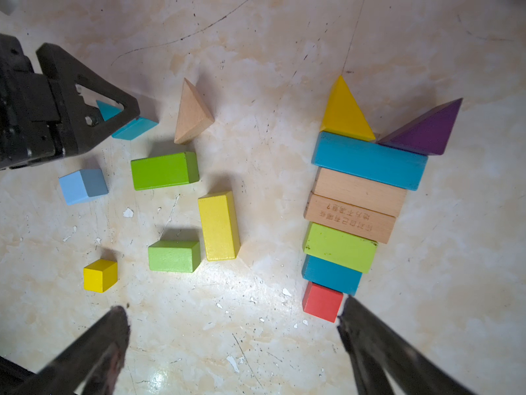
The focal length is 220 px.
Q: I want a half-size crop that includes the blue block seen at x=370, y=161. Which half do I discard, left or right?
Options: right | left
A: left
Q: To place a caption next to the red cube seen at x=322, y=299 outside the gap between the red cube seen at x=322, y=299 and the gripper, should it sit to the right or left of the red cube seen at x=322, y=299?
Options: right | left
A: right
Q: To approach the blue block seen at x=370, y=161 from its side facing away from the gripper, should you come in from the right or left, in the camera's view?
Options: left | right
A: right
